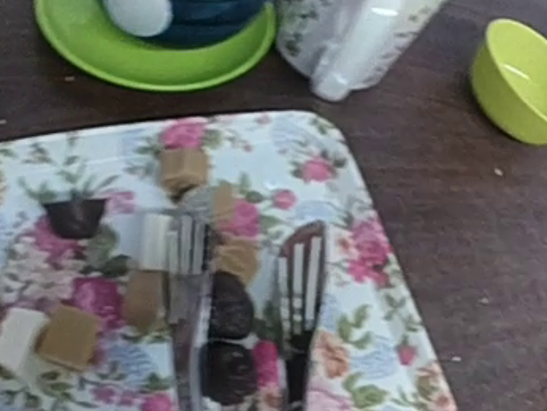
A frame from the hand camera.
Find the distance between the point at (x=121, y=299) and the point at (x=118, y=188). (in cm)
5.8 centimeters
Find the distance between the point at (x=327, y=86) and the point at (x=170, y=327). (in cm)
15.6 centimeters
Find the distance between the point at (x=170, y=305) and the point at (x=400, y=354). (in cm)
12.7 centimeters
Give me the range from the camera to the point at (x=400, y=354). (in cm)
27.0 centimeters
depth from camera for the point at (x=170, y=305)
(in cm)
22.1 centimeters
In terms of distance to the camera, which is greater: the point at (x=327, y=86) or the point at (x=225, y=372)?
The point at (x=327, y=86)
